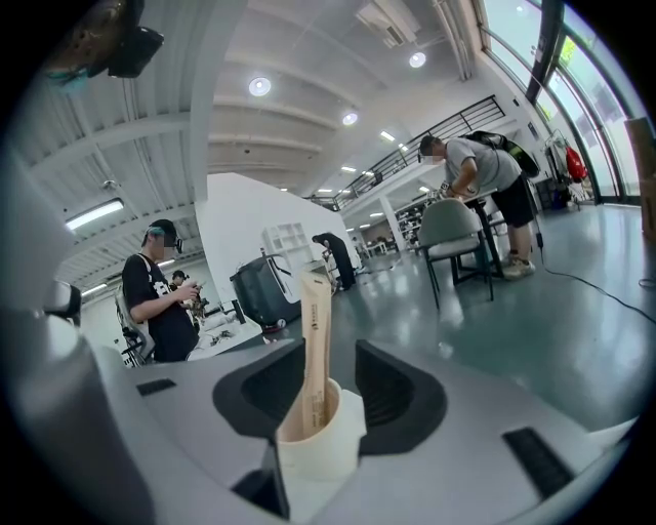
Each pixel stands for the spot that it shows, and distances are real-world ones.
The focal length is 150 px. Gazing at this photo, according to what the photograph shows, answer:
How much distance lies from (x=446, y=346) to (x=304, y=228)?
13.019 ft

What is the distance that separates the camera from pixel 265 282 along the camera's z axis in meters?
2.10

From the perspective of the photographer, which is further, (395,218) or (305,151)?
(305,151)

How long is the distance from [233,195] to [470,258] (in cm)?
457.3

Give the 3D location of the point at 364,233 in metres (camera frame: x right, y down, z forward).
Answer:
(1.926, -1.837, 8.798)

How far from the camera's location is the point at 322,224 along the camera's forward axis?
4.57 m

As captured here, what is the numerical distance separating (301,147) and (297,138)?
1.363ft

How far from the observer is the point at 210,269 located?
6.731 ft

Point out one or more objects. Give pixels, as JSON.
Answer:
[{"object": "white cup", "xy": [320, 446]}]

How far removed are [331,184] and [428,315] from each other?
371.59 inches

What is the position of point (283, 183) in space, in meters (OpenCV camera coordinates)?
(-2.731, -4.649, 7.967)

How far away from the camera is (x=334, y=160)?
22.380 ft

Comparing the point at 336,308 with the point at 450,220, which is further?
the point at 336,308

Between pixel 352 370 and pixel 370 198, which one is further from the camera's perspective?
pixel 370 198

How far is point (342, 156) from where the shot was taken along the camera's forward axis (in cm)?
647.7

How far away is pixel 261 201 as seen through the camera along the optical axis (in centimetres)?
350.4

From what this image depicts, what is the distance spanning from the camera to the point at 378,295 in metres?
2.02

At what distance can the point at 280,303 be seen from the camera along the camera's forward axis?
84.77 inches
